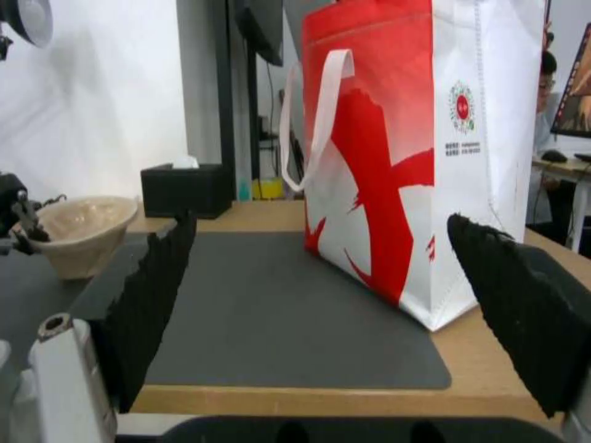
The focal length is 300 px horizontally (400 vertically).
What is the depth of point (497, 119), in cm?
36.1
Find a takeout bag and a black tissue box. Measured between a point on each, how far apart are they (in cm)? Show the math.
Takeout bag: pixel (422, 87), depth ~ 32.1 cm
Black tissue box: pixel (202, 189), depth ~ 74.2 cm
Gap across the image ~ 37.5 cm
Depth gap = 74.2 - 32.1 = 42.1 cm
Total distance = sqrt(gap across the image**2 + depth gap**2) = sqrt(37.5**2 + 42.1**2) = 56.4 cm
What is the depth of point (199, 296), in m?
0.441
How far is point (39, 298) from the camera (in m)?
0.442
